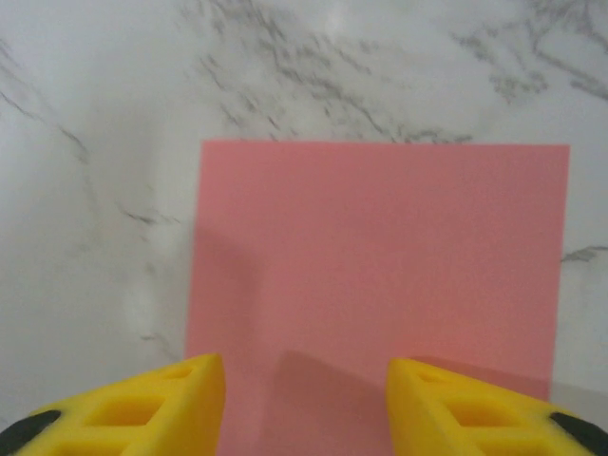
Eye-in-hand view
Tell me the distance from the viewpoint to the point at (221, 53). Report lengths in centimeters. About 11.7 cm
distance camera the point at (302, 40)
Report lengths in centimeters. About 10.8 cm
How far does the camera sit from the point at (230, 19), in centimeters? About 11.6 cm
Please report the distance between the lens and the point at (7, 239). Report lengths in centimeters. About 14.7 cm
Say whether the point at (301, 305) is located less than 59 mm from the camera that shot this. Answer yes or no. No
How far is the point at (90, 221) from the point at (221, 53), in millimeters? About 75 mm
